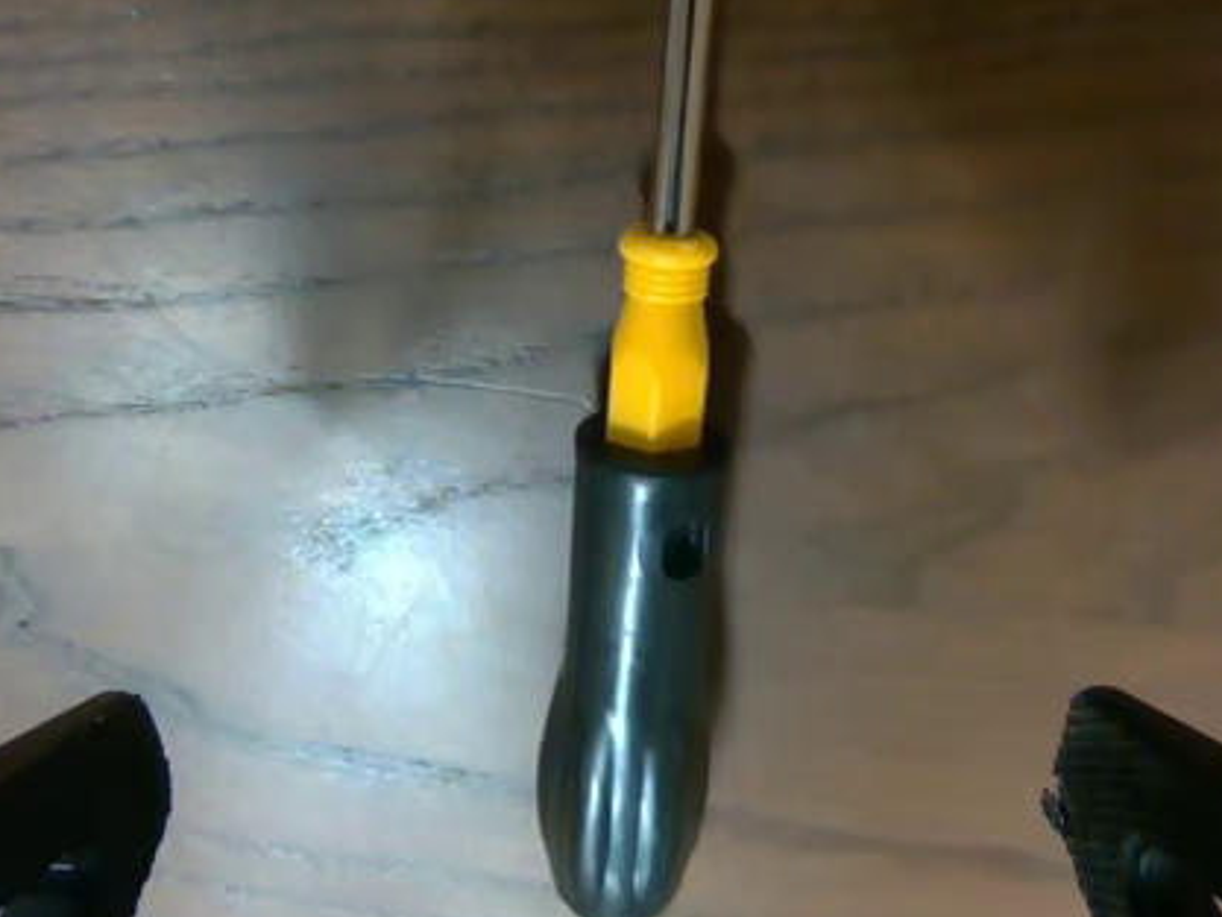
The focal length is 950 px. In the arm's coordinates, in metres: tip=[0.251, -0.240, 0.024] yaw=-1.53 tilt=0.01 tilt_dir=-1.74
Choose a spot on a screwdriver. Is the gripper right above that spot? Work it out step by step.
Screwdriver: pixel (643, 572)
Where the gripper would land: (590, 638)
Gap right in the picture ≈ 0.005 m
Gap up in the picture ≈ 0.011 m
Picture right, in the arm's axes = (cos(yaw), sin(yaw)) = (cos(-1.53), sin(-1.53)) = (0.041, -0.999)
Picture up, in the arm's axes = (-sin(yaw), cos(yaw)) = (0.999, 0.041)
Move = gap right · picture right + gap up · picture up = 0.005 · (0.041, -0.999) + 0.011 · (0.999, 0.041) = (0.011, -0.005) m
Target = tip + move = (0.251, -0.240) + (0.011, -0.005) = (0.262, -0.245) m
Distance to move = √(0.011² + (-0.005)²) = 0.012 m
Lined up (within 0.02 m)? 0.012 < 0.02, so yes
